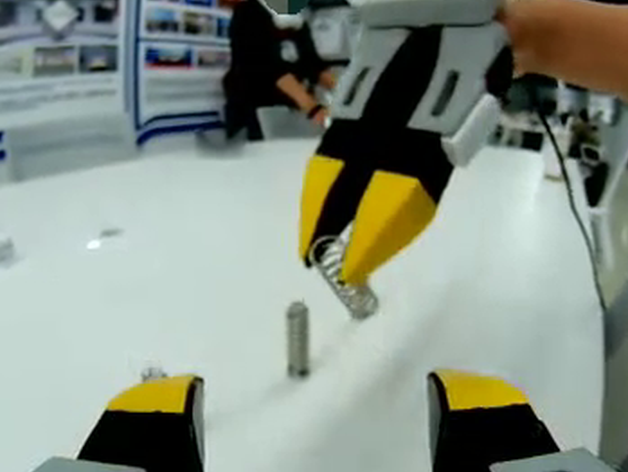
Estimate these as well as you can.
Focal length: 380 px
the spot at pixel <177, 87> observed depth (m): 2.3
the spot at pixel <287, 251> observed depth (m): 0.5
the spot at pixel <497, 242> observed depth (m): 0.5
